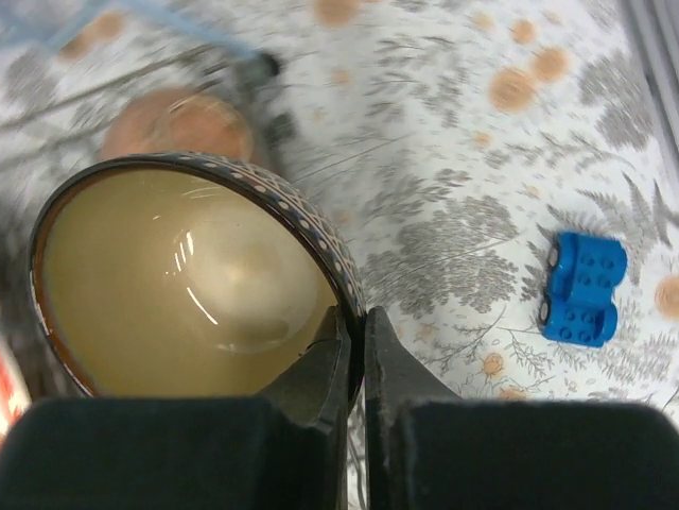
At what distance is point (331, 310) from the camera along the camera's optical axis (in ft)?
0.44

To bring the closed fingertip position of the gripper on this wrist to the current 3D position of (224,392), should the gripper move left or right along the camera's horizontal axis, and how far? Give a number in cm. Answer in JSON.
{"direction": "left", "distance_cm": 5.1}

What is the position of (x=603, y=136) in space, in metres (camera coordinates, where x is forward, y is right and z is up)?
(0.402, 0.238, 0.107)

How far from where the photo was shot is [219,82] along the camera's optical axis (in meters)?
0.37

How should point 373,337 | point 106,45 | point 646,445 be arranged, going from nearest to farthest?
point 646,445
point 373,337
point 106,45

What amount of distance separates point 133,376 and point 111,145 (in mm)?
228

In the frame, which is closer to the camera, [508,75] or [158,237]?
[158,237]

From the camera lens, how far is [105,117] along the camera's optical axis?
0.46m

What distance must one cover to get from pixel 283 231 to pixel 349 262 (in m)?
0.04

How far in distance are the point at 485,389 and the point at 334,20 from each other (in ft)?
1.22

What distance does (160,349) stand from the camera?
0.594ft

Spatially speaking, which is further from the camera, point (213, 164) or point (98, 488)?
point (213, 164)

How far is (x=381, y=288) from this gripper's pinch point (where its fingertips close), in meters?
0.28

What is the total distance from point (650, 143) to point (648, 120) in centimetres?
2.1

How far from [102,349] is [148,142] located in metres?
0.20

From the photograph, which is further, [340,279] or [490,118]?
[490,118]

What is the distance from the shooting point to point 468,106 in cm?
41.7

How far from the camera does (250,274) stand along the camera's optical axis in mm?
187

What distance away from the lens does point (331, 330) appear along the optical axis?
0.12m

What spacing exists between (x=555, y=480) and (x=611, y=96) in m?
0.47

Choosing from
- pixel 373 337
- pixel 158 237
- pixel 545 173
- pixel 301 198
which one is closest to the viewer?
pixel 373 337

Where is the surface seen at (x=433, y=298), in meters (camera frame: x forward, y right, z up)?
(0.419, 0.087, -0.040)

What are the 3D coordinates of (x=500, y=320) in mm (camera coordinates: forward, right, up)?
(411, 147, -60)

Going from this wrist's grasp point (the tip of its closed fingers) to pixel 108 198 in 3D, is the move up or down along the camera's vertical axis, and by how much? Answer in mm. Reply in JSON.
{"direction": "up", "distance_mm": 38}

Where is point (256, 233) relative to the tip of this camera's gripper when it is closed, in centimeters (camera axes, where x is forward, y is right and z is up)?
(3.1, -3.8, 2.8)

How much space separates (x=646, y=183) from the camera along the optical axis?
0.40 metres

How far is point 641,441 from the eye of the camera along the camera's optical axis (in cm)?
3.0
